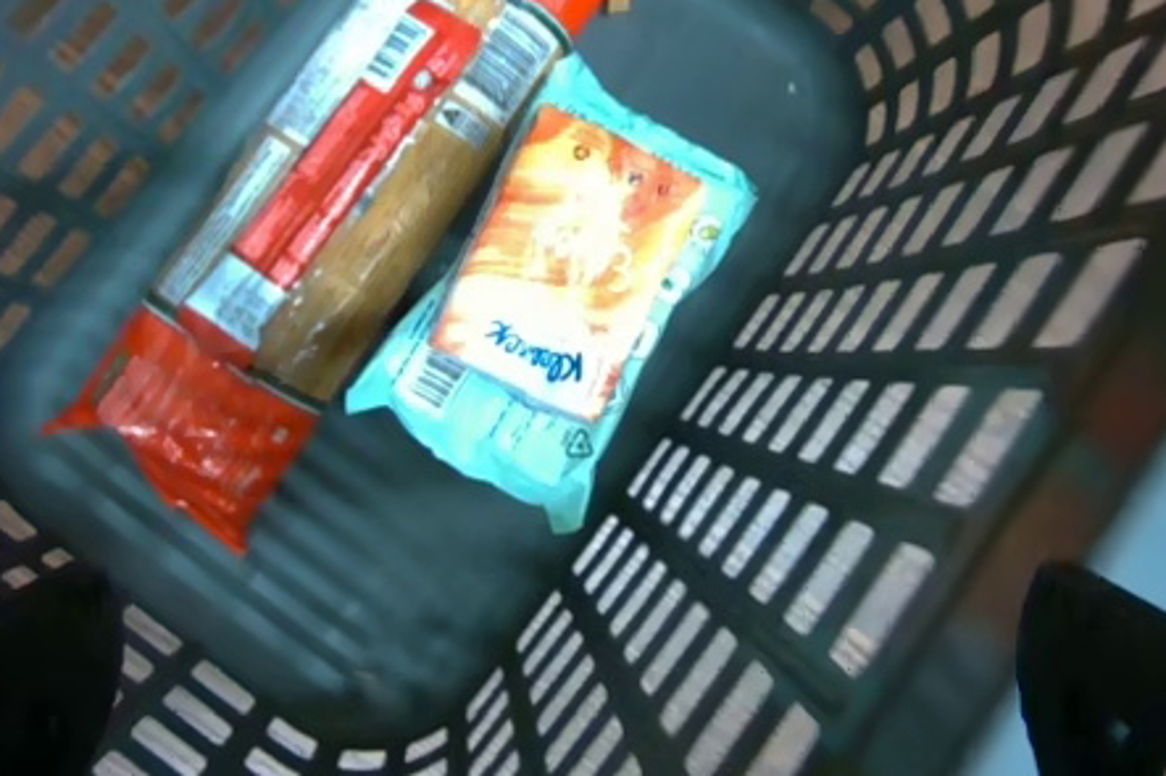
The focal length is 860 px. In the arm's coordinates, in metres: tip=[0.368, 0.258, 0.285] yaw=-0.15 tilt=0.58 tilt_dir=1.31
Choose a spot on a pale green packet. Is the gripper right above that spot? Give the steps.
Pale green packet: at (514, 445)
Where the gripper would land: (514, 482)
Error right in the image ≈ -0.001 m
Error up in the image ≈ 0.011 m
Image right, in the arm's axes = (cos(yaw), sin(yaw)) = (cos(-0.15), sin(-0.15)) = (0.989, -0.149)
Image up, in the arm's axes = (-sin(yaw), cos(yaw)) = (0.149, 0.989)
Move = error right · image right + error up · image up = -0.001 · (0.989, -0.149) + 0.011 · (0.149, 0.989) = (0.001, 0.011) m
Goal = tip + move = (0.368, 0.258) + (0.001, 0.011) = (0.369, 0.269) m
Distance to move = √(0.001² + 0.011²) = 0.011 m
Lined up (within 0.02 m)? 0.011 < 0.02, so yes
